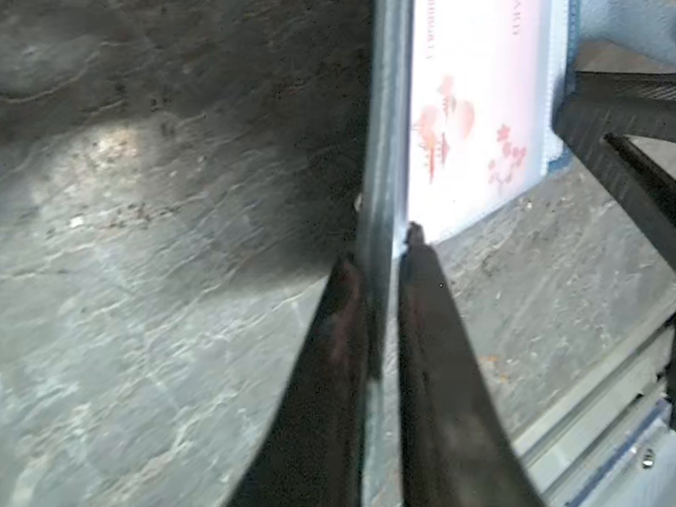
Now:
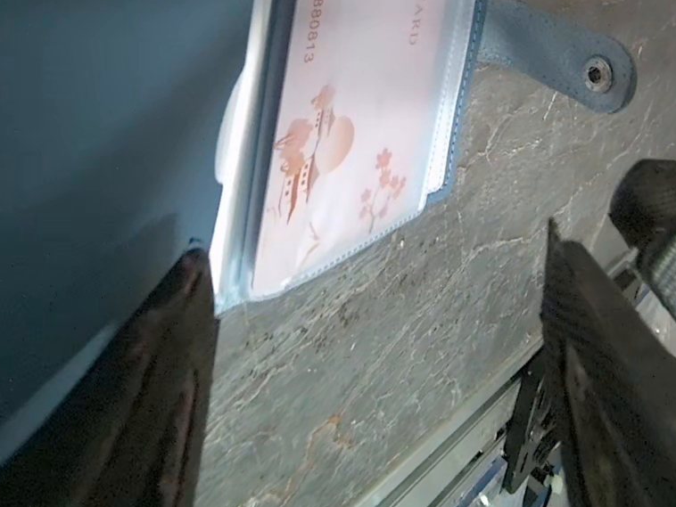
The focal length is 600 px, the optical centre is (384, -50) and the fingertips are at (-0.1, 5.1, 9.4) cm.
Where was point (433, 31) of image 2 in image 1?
[533, 20]
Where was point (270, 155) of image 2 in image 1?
[409, 135]
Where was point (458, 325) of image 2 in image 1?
[597, 276]
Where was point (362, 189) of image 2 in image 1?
[488, 159]
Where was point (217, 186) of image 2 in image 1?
[370, 167]
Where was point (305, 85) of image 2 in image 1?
[430, 78]
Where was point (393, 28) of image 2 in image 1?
[497, 23]
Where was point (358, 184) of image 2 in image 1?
[484, 156]
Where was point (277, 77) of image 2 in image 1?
[407, 74]
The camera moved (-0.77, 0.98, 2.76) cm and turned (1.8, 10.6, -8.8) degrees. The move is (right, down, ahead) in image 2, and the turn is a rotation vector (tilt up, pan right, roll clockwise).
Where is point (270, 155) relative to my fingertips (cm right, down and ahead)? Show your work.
Match in image 1: (409, 135)
Lens distortion: small, but non-square pixels can throw off triangulation
Depth by eye ≈ 12.7 cm
Right of the camera ≈ -2.4 cm
Down from the camera ≈ 4.1 cm
Offset = (right, down, depth) - fingertips = (-2.4, 4.1, 12.7) - (-0.1, 5.1, 9.4) = (-2.3, -1.0, 3.3) cm
Between the fingers? no
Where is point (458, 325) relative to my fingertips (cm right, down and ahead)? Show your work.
Match in image 1: (597, 276)
Lens distortion: small, but non-square pixels can throw off triangulation
Depth by eye ≈ 24.7 cm
Right of the camera ≈ 3.1 cm
Down from the camera ≈ 14.5 cm
Offset = (right, down, depth) - fingertips = (3.1, 14.5, 24.7) - (-0.1, 5.1, 9.4) = (3.2, 9.4, 15.3) cm
Between the fingers? no
